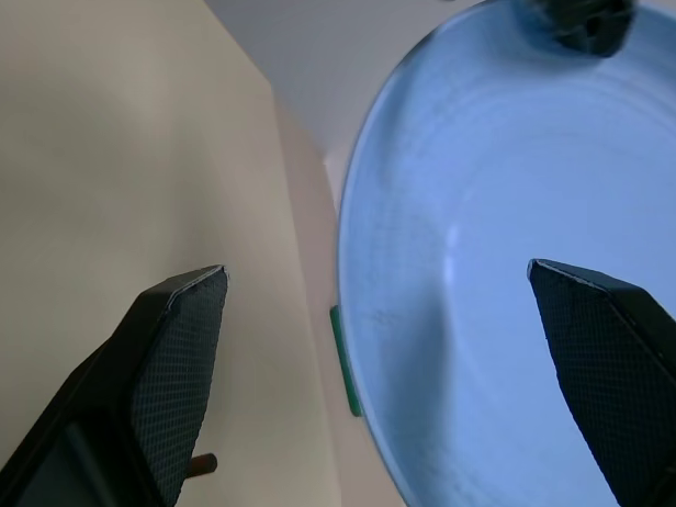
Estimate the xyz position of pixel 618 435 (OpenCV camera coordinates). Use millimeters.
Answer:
(46, 30, 70)

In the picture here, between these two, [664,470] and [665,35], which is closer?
[664,470]

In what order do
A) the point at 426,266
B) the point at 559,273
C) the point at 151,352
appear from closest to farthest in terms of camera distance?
the point at 151,352, the point at 559,273, the point at 426,266

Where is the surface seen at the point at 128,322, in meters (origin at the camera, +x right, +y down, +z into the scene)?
(-0.033, 0.011, 0.068)

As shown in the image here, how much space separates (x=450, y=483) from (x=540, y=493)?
0.101ft

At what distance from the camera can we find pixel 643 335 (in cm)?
6.6

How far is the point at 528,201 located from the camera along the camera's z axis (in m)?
0.149

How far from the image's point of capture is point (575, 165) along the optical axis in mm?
158

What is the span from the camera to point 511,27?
5.84 inches

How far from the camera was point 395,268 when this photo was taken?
120 millimetres

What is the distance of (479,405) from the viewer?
0.122 meters

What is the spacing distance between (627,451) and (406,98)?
0.103 m

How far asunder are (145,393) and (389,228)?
3.07 inches

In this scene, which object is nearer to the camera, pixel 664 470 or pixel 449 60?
pixel 664 470

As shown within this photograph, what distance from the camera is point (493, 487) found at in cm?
11.3

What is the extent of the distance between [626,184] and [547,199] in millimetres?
38

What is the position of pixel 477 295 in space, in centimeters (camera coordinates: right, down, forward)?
(4.3, 1.3, 13.2)

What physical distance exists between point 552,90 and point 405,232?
0.087m

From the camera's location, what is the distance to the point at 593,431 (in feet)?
0.252

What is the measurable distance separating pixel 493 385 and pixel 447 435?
2.3 cm

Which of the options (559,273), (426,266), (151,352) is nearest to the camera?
(151,352)

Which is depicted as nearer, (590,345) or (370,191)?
(590,345)

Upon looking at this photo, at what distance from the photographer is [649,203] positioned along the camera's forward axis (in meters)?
0.162
